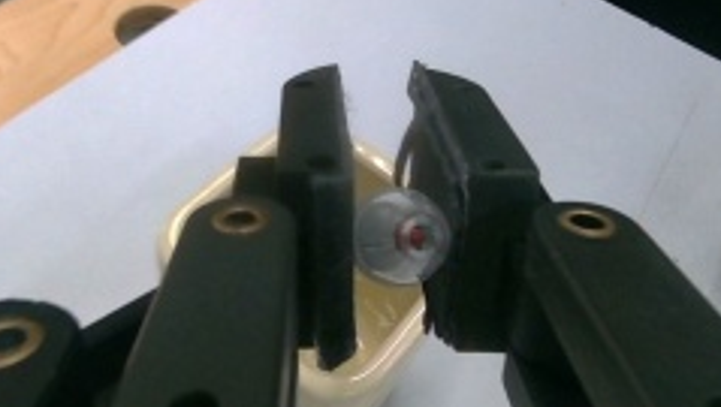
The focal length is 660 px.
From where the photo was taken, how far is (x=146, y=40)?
1.252 ft

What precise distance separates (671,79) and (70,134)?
391 millimetres

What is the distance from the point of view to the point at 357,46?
1.366 feet

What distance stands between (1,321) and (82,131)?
0.297 meters

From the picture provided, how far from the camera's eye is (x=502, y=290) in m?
0.090

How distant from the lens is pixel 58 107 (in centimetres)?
34.0

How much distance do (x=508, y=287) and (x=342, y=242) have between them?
2.3cm

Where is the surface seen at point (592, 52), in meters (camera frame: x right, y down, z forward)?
(0.161, -0.105, 0.460)

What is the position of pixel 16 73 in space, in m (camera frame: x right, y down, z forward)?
(-0.202, -0.076, 0.372)

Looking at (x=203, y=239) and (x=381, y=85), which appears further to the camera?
(x=381, y=85)

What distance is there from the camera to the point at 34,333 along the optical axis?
0.203 ft

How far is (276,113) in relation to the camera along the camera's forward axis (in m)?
0.369

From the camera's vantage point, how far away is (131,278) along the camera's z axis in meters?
0.295

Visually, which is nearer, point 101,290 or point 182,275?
point 182,275

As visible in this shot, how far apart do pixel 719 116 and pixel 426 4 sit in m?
0.211

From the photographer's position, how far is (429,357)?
303mm
